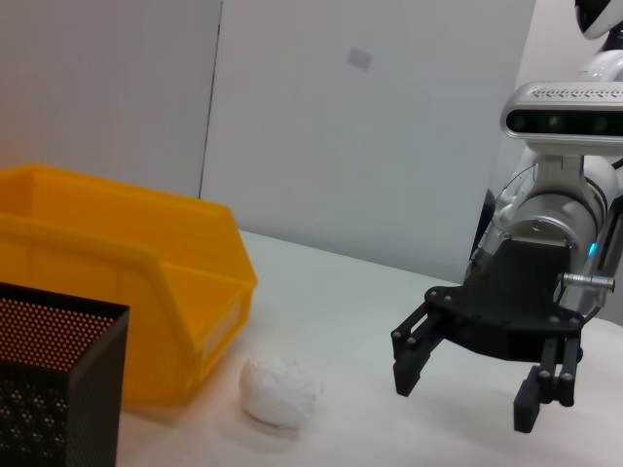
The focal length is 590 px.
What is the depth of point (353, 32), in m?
0.786
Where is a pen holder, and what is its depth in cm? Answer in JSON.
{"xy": [48, 388], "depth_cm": 25.0}
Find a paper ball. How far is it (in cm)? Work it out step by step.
Position in the image: (278, 388)
Endpoints: (239, 381), (316, 405)
Size in the image = sqrt((316 - 239)^2 + (405 - 381)^2) = 81 px
Real size: about 5.7 cm
Distance from the camera = focal length * real size / size in the image = 590 * 5.7 / 81 = 41.5 cm
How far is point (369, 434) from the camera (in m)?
0.432
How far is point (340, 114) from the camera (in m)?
0.818
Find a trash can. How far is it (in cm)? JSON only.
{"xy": [127, 282], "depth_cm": 38.5}
